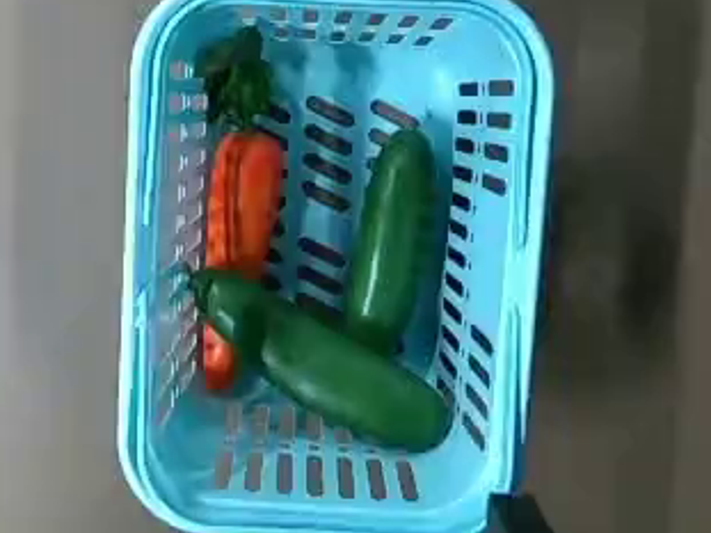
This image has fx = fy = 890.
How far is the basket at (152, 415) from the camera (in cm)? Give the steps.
True size ≈ 20.0 cm
Edges: (124, 249), (542, 271)
Size in pixels = sqrt((542 - 124)^2 + (271 - 249)^2) = 419 px
Depth = focal length * true size / size in pixels = 890 * 20.0 / 419 = 42.5 cm
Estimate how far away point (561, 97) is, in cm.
56.5
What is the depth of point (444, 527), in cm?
43.1
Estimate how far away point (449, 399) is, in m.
0.529
